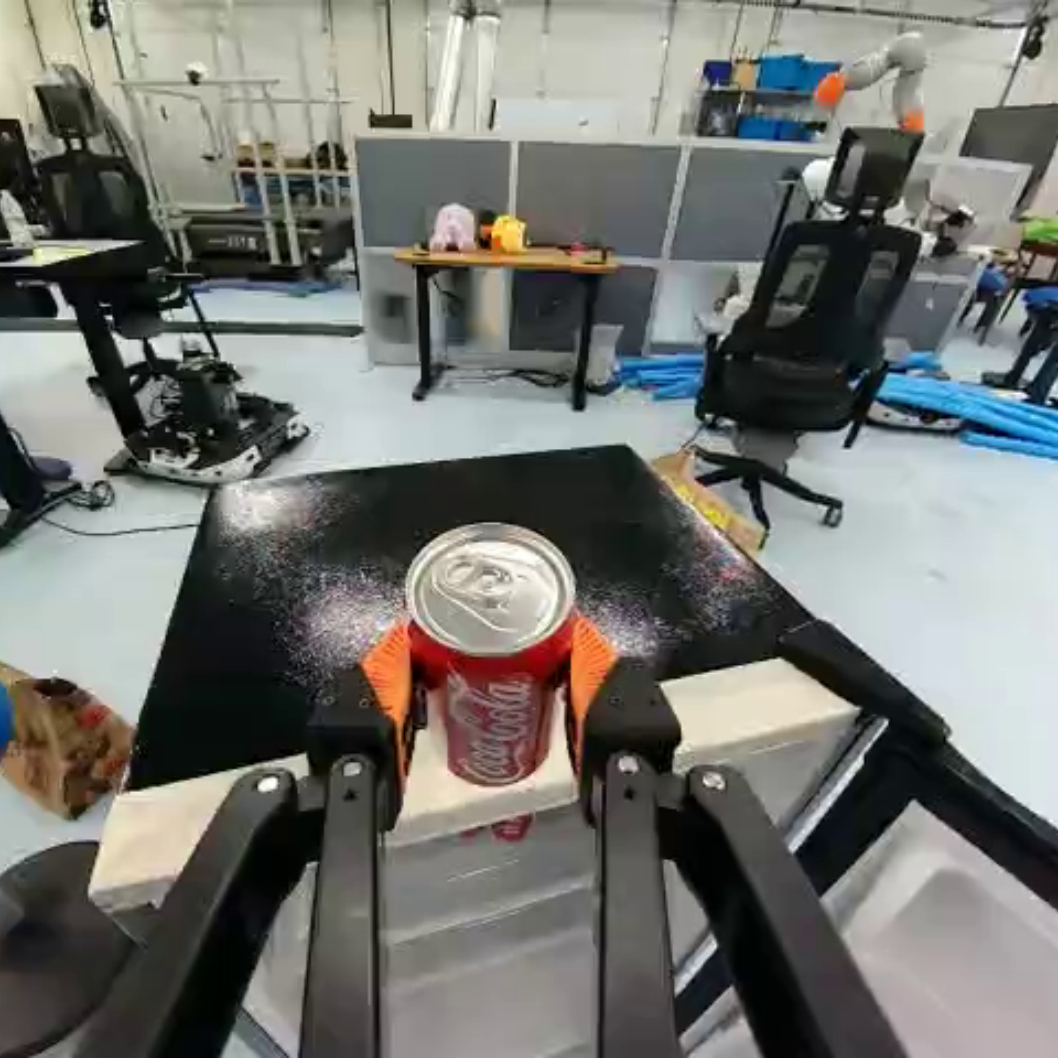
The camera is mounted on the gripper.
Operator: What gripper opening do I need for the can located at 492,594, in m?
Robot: 0.048 m.
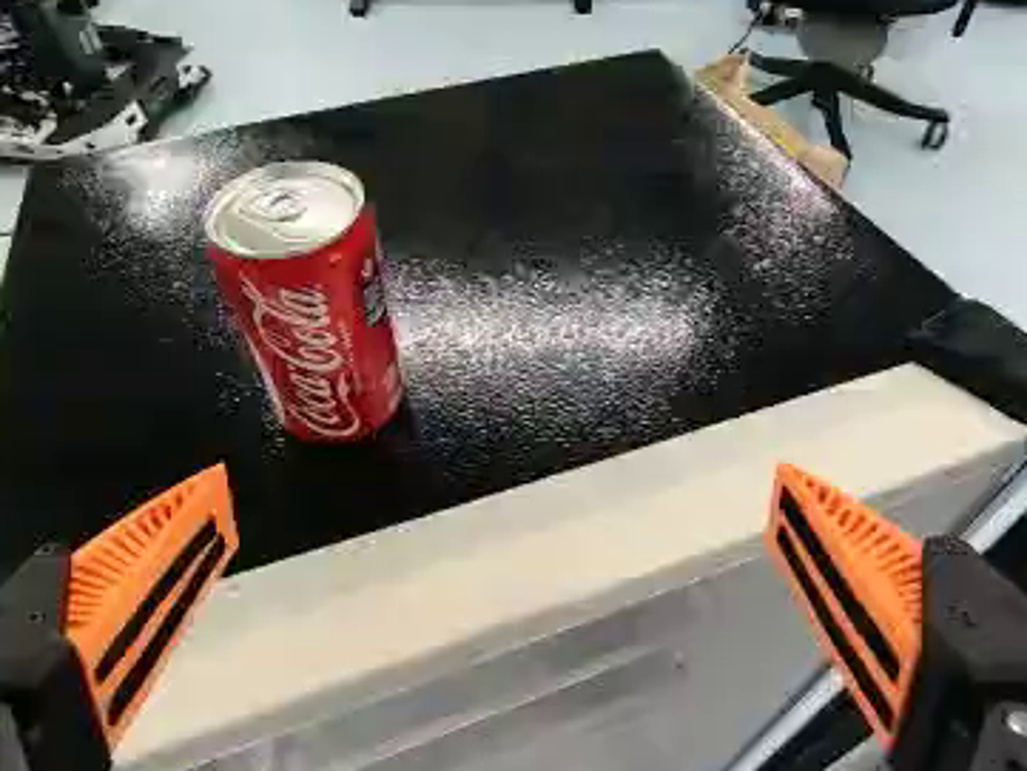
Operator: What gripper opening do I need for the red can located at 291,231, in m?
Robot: 0.052 m.
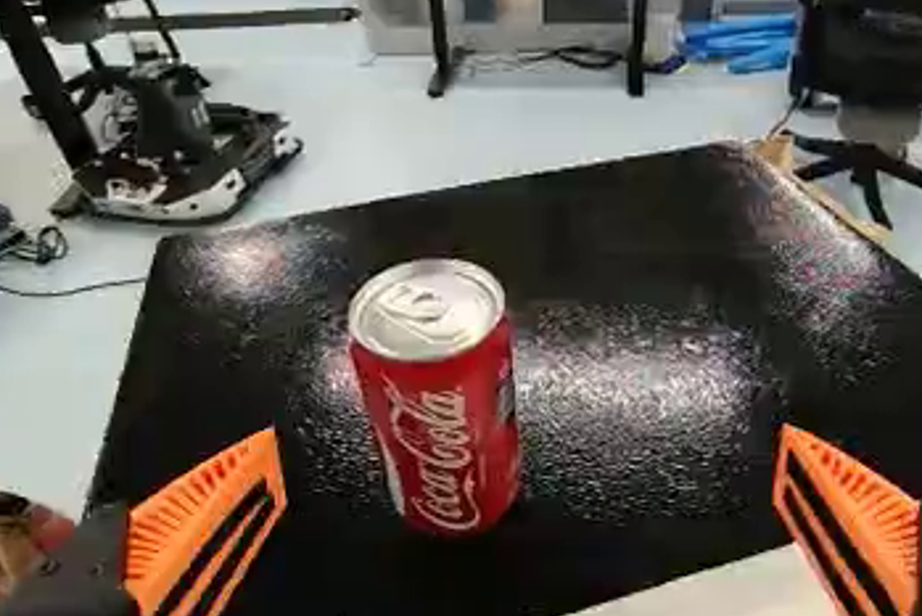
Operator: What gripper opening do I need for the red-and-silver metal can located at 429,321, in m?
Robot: 0.052 m.
